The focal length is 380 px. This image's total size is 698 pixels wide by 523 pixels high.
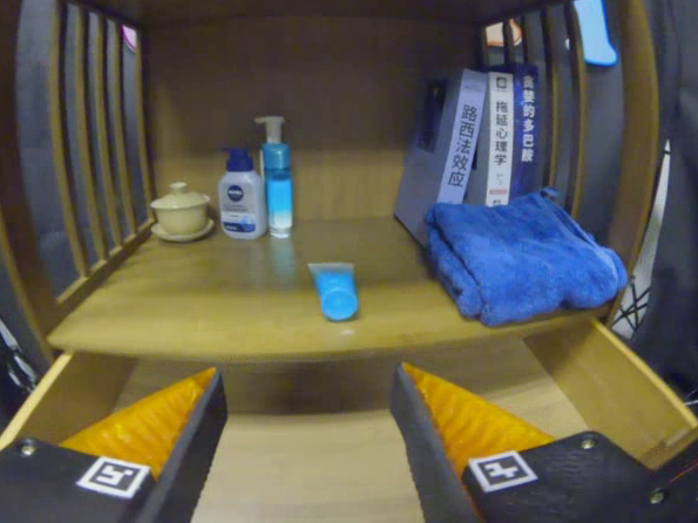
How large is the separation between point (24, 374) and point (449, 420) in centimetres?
95.6

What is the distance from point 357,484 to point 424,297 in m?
0.21

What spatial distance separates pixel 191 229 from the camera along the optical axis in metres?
0.50

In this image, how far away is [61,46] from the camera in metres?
0.23

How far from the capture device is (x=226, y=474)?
0.28 meters

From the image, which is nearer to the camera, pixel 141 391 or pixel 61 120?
pixel 61 120

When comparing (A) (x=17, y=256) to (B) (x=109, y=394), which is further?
(B) (x=109, y=394)

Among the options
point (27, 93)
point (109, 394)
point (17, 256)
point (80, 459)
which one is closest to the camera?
point (80, 459)

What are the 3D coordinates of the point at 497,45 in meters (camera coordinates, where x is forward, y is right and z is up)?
(0.470, 0.241, 0.372)

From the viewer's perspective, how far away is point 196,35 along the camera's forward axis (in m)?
0.45

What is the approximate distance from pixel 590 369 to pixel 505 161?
29.3cm

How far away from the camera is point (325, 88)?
0.52m

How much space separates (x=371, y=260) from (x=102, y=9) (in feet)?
1.63

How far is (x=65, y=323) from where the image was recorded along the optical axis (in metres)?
0.28

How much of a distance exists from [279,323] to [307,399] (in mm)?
124

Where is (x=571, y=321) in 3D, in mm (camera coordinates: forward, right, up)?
(311, 207, -68)

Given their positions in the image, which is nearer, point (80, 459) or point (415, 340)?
point (80, 459)

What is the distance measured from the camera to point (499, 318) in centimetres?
29.4

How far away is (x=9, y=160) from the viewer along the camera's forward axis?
0.20 metres

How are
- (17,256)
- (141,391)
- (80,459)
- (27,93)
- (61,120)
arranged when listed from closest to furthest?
(80,459), (17,256), (61,120), (141,391), (27,93)

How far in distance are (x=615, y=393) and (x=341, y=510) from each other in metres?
0.26

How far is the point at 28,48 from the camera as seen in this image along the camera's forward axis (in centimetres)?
36.5

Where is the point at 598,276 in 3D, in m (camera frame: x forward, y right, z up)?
(0.288, 0.221, -0.020)
